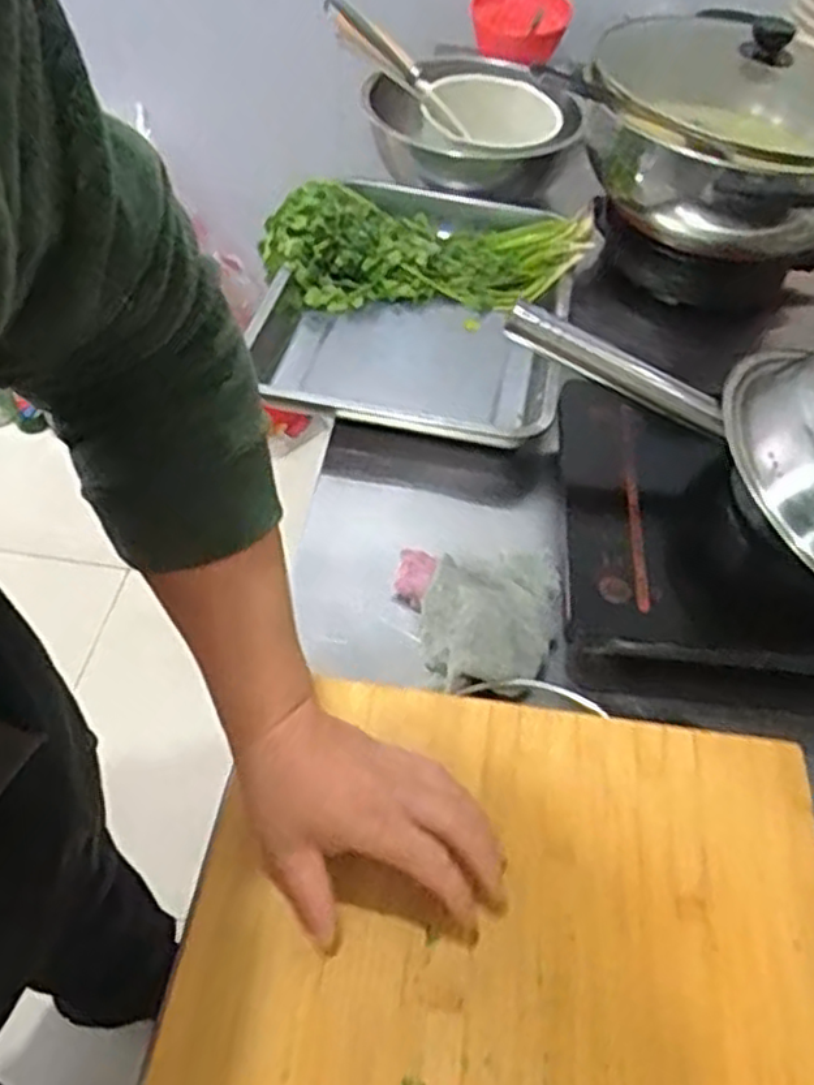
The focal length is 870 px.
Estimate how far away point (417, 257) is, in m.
0.89
